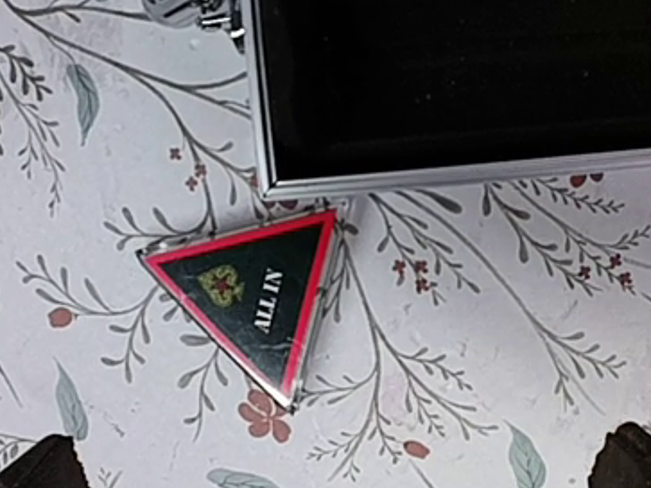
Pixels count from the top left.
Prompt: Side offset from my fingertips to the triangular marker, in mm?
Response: left by 25

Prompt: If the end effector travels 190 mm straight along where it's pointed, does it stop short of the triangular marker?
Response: no

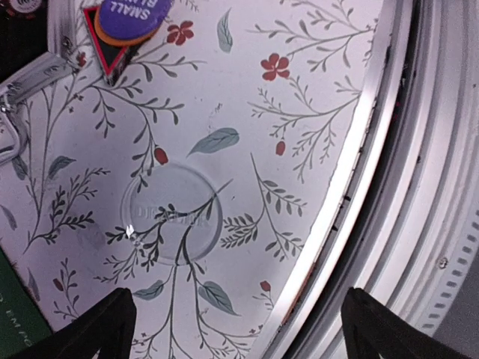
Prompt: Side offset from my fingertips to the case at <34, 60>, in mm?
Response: left by 119

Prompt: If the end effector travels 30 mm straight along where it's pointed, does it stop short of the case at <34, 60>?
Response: yes

